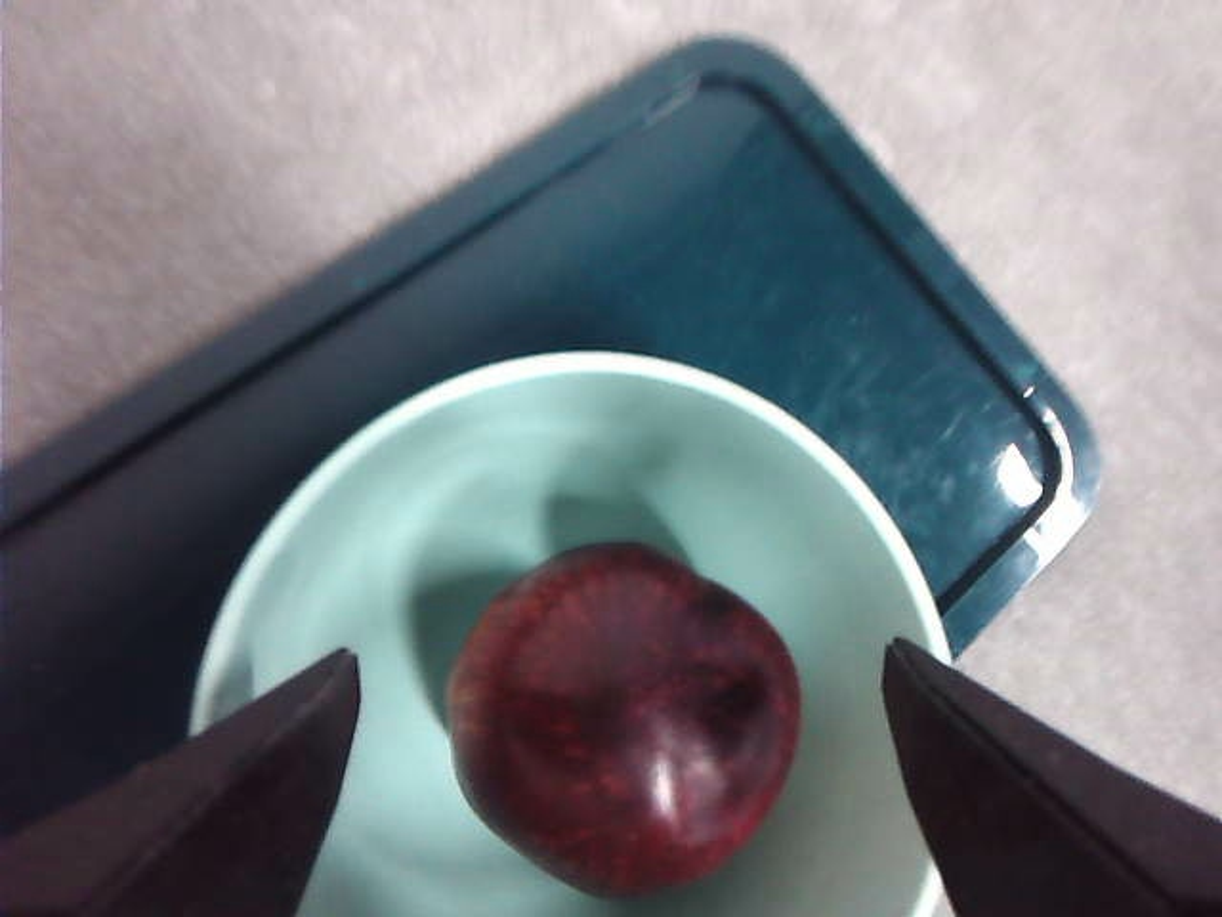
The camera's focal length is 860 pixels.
1. open gripper how much for the glossy dark maroon plum? Tell me briefly.
It's about 5.9 centimeters across.
2. Is the glossy dark maroon plum farther from the camera than the pale green bowl, or is it the other way around? Tell me briefly.
the pale green bowl
3. Checking: how far is the dark tray at pixel [701, 220] from the pale green bowl at pixel [516, 463]? Tell me briefly.
Roughly 8.8 centimeters.
